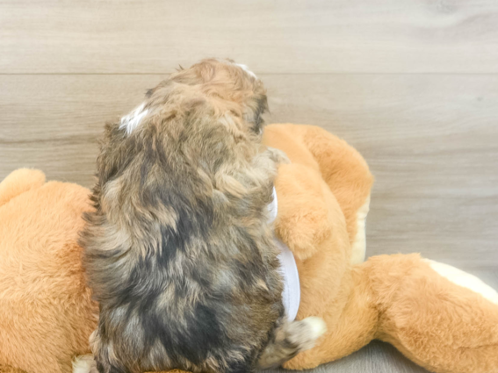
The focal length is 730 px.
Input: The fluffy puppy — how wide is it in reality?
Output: Somewhere near 5.1 in.
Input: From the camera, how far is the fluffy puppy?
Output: That's 18.8 in.
